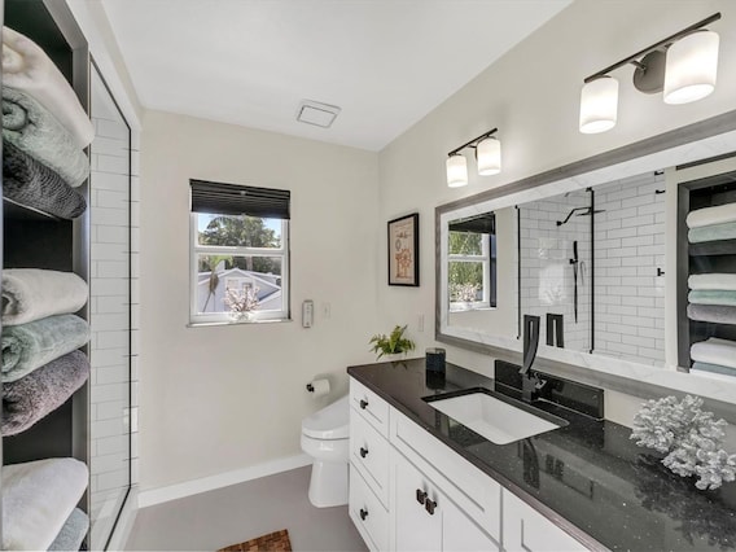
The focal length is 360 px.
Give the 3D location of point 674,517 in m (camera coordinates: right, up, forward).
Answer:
(0.64, -0.50, 0.71)

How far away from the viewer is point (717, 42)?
0.86 metres

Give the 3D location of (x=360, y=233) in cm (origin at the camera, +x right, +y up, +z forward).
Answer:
(-5, 33, 277)

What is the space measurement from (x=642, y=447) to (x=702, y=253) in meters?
0.58

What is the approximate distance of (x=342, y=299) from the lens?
272 centimetres

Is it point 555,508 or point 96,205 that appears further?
point 96,205

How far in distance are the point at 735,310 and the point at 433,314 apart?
1.39m

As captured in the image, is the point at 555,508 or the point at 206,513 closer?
the point at 555,508

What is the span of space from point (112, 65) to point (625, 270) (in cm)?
215

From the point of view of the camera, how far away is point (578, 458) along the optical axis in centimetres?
95

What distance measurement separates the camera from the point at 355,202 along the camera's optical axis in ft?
9.05

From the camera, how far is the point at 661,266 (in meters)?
1.06

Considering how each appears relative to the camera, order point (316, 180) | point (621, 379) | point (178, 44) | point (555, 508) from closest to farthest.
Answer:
point (555, 508)
point (621, 379)
point (178, 44)
point (316, 180)

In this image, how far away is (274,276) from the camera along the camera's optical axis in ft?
8.51

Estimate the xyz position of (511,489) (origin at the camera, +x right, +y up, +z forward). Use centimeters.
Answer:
(35, -52, 86)

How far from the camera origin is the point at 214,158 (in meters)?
2.35

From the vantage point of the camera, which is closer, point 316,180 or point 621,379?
point 621,379

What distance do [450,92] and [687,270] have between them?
146cm

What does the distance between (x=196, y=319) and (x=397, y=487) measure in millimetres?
1659

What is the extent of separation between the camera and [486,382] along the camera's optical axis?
5.37 feet

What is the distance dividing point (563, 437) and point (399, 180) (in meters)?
1.91

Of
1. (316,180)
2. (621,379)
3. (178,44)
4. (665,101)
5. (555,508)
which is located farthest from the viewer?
(316,180)

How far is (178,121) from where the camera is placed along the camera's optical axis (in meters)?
2.27
